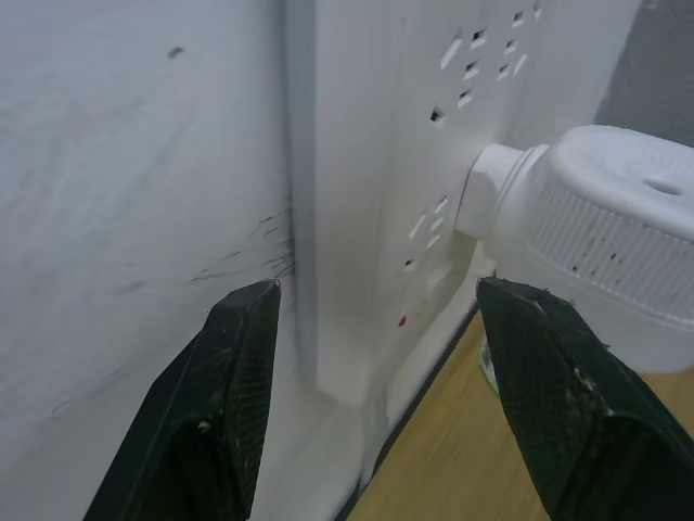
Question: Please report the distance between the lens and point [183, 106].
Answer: Approx. 0.079 m.

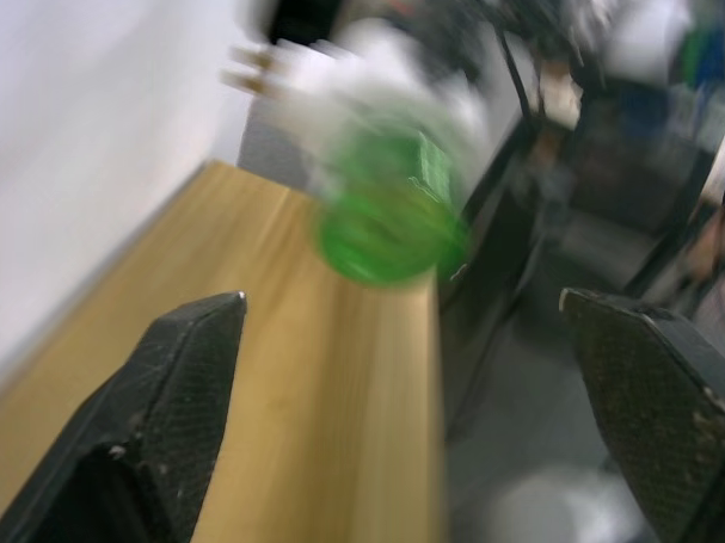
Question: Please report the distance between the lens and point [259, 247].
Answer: Approx. 0.470 m.

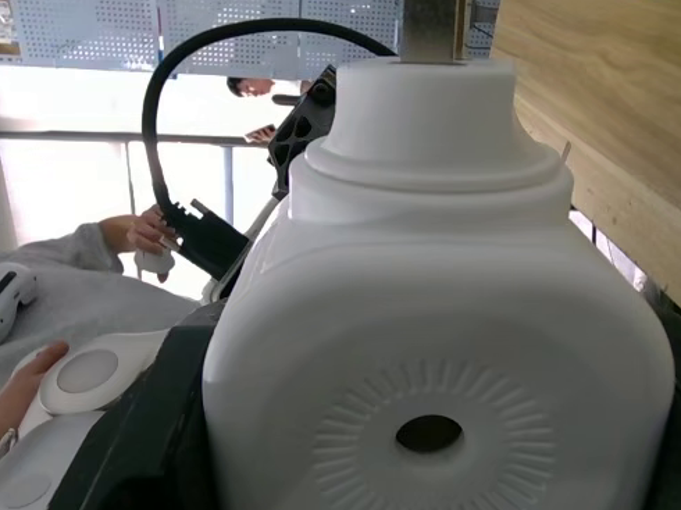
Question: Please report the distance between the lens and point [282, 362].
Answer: Approx. 0.061 m.

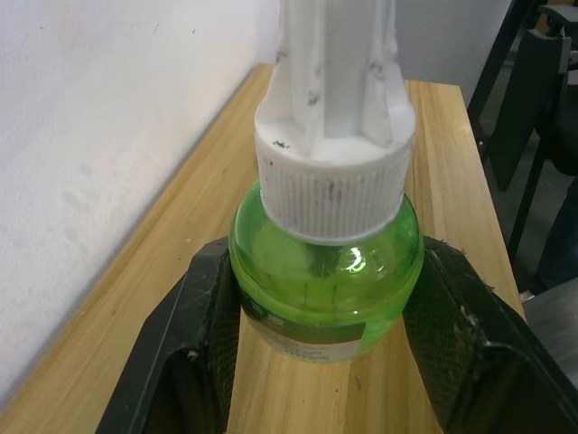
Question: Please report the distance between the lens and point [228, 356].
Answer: Approx. 0.071 m.

